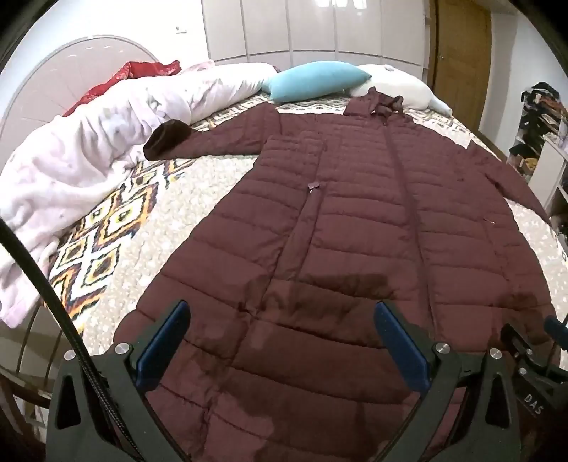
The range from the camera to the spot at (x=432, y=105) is 68 cm.
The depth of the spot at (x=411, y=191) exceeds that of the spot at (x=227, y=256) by 6 cm.
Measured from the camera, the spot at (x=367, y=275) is 20 cm away.
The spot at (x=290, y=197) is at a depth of 28 cm.
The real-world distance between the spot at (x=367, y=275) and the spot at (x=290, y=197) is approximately 14 cm.
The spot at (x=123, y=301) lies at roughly 21 cm from the camera.
